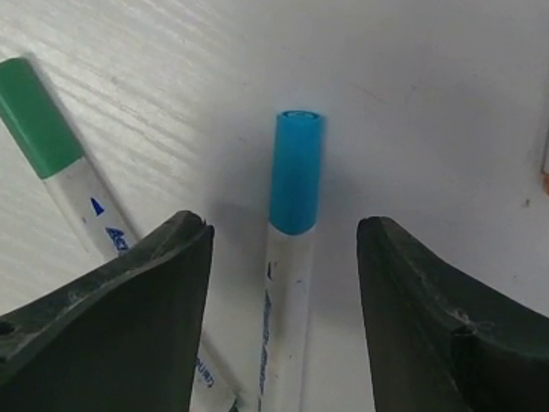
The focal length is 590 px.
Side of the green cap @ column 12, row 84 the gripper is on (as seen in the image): right
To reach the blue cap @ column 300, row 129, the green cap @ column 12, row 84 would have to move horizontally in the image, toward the right.
